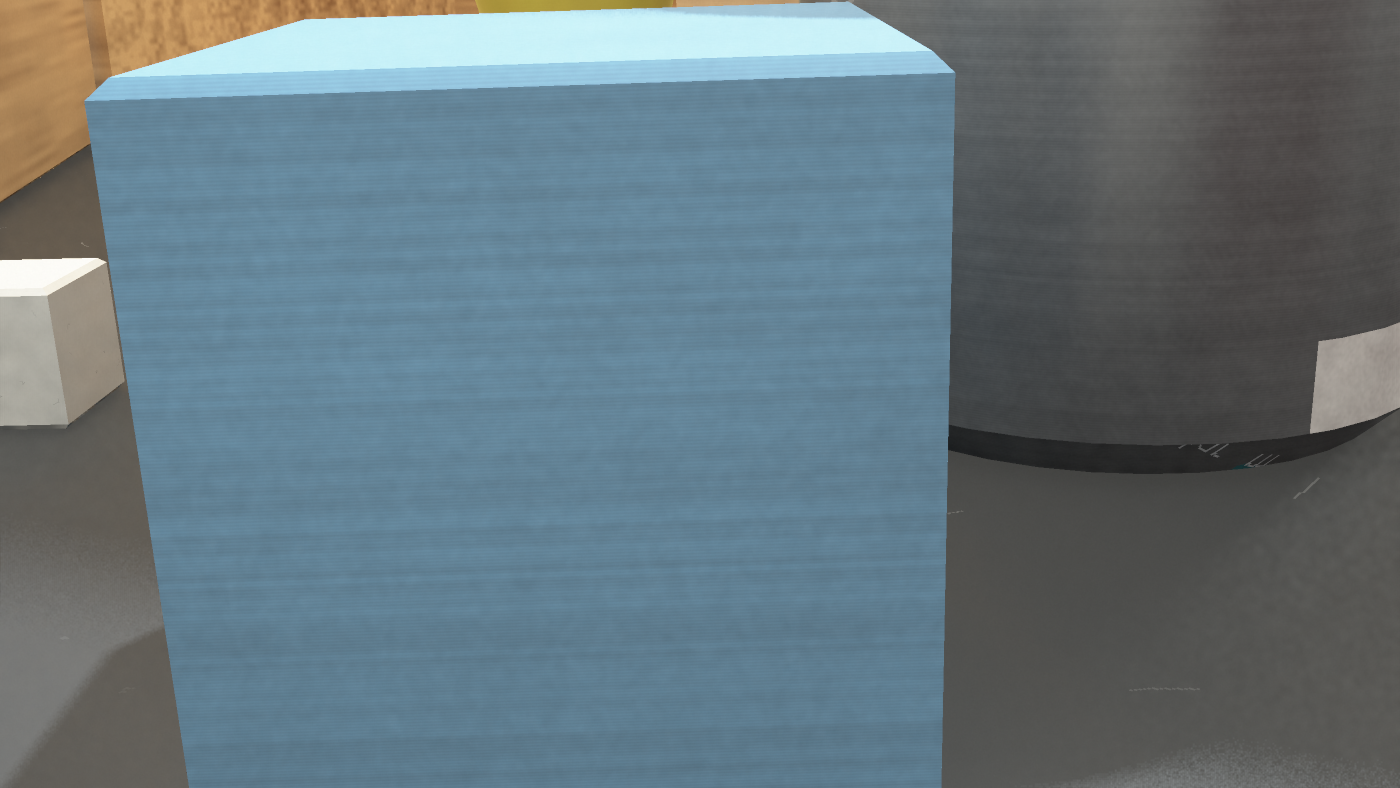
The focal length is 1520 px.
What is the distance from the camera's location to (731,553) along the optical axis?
0.115 metres

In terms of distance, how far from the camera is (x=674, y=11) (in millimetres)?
153

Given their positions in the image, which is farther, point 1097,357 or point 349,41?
point 1097,357

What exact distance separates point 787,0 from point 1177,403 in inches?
8.93

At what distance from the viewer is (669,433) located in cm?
11.2

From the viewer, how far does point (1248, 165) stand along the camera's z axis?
6.82 inches

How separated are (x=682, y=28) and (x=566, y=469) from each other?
42 millimetres

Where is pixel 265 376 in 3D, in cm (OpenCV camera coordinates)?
(-3.1, -0.1, 11.0)

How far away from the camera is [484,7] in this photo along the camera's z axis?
1.722 ft

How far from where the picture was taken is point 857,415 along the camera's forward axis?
4.39 inches

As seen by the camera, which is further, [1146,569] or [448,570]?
[1146,569]

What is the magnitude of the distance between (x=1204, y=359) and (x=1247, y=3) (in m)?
0.041

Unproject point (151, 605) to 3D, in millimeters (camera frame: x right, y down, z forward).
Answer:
(-59, 23, 163)

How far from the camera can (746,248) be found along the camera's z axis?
0.108 metres

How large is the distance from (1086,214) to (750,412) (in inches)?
3.17

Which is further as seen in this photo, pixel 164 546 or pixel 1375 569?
pixel 1375 569

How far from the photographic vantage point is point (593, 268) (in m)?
0.108

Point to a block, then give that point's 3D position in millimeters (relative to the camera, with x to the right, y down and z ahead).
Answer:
(543,395), at (-11, 0, 111)
